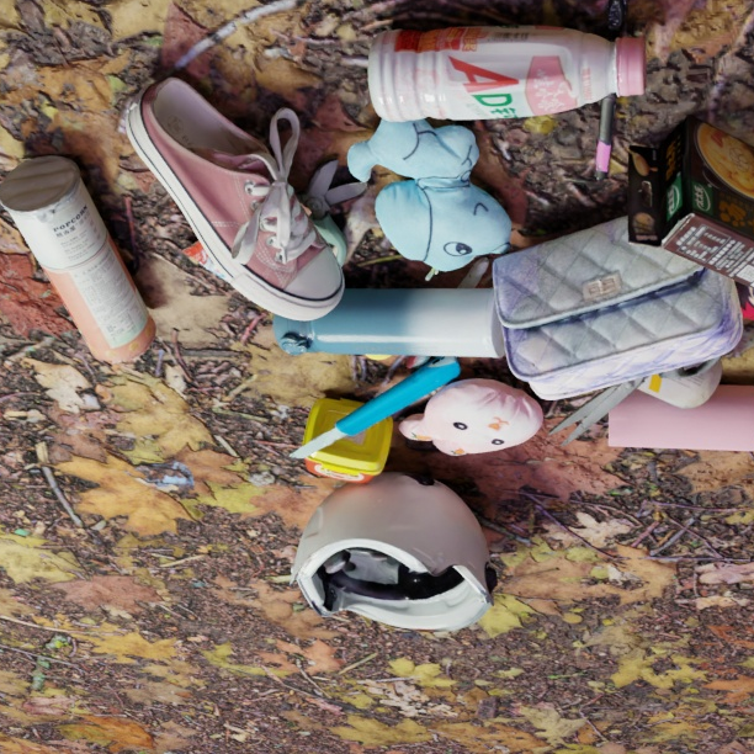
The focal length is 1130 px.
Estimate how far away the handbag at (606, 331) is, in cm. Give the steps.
Edges: (503, 345), (736, 285)
Real size across the view ≈ 19.9 cm
Apparent size = √((736 - 503)² + (345 - 285)²) = 241 px
Depth = focal length × real size / apparent size = 1130 × 19.9 / 241 = 93.3 cm
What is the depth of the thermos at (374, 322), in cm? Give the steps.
Edges: (273, 322), (498, 322)
Real size across the view ≈ 20.9 cm
Apparent size = 498 - 273 = 225 px
Depth = focal length × real size / apparent size = 1130 × 20.9 / 225 = 105.0 cm
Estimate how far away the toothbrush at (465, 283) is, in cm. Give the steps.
Edges: (486, 258), (414, 366)
Real size across the view ≈ 12.5 cm
Apparent size = √((486 - 414)² + (366 - 258)²) = 130 px
Depth = focal length × real size / apparent size = 1130 × 12.5 / 130 = 108.7 cm
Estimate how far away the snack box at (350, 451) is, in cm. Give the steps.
Edges: (302, 440), (392, 440)
Real size across the view ≈ 9.7 cm
Apparent size = 392 - 302 = 90 px
Depth = focal length × real size / apparent size = 1130 × 9.7 / 90 = 121.8 cm
